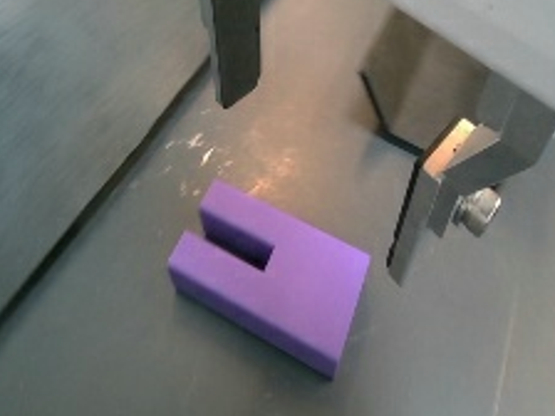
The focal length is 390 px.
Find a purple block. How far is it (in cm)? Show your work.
Position in the image: (281, 278)
Opposite edges: (184, 234), (351, 317)
Apparent size = √((351 − 184)² + (317 − 234)²) = 186 px
Physical size ≈ 9.8 cm
Depth = focal length × physical size ÷ apparent size = 390 × 9.8 ÷ 186 = 20.5 cm
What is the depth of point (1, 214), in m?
0.214
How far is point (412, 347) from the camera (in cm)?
21.3
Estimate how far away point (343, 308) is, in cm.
20.1
